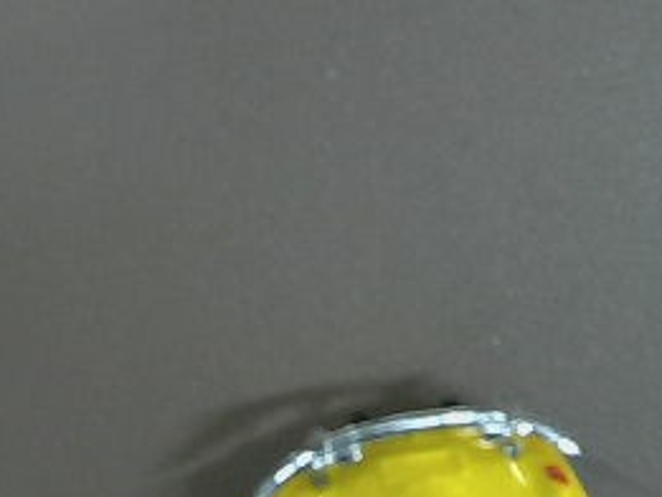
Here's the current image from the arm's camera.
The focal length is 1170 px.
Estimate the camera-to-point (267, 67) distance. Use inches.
6 in.
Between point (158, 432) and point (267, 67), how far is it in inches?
2 in.
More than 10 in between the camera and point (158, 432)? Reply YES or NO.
NO.
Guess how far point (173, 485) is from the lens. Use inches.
6 in.
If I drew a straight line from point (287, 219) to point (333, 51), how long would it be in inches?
1 in.
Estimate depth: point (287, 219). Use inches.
6 in.
